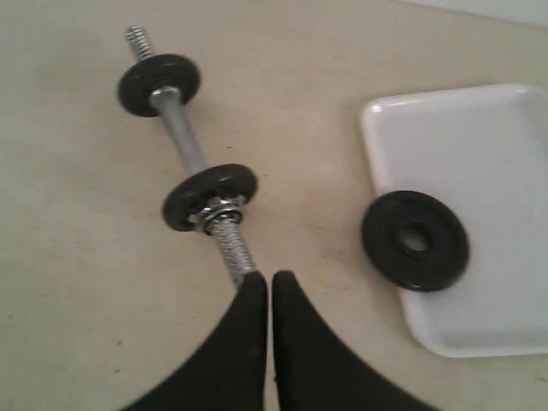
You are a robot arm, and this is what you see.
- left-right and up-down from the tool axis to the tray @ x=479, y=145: 0.220m to the right, 0.042m down
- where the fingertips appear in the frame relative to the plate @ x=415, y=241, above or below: below
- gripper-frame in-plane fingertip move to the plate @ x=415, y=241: 0.131m to the right, 0.105m down
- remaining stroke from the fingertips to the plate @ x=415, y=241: 0.235m
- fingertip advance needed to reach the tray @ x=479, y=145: 0.325m
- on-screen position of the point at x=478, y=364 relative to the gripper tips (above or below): below
